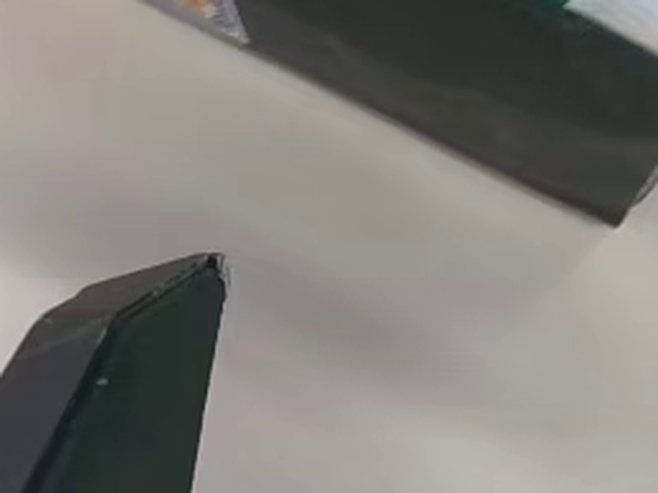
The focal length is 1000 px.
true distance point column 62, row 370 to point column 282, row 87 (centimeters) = 13.1
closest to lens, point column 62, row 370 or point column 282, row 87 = point column 62, row 370
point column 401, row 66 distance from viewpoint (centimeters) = 17.5
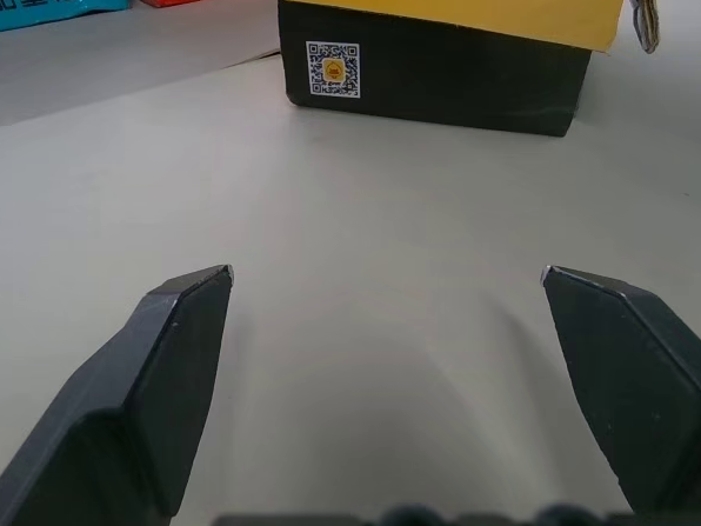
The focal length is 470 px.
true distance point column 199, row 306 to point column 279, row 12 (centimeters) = 16.3
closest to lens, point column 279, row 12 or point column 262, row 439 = point column 262, row 439
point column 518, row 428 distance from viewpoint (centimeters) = 10.9
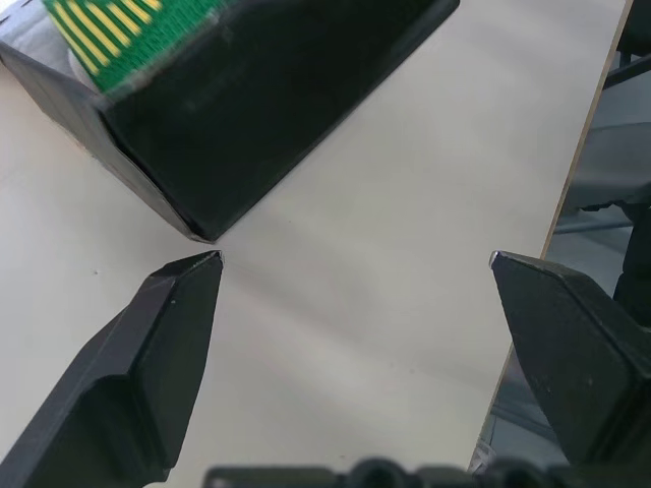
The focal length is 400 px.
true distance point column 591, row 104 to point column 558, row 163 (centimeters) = 4.9
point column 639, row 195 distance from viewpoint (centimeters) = 41.5
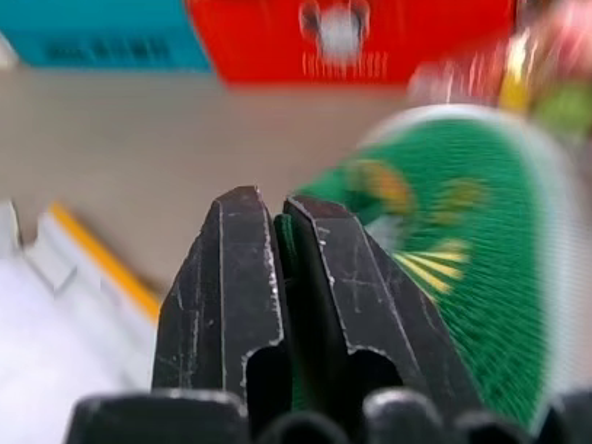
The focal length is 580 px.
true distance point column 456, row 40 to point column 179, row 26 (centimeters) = 19.0
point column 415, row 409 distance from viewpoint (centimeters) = 6.4
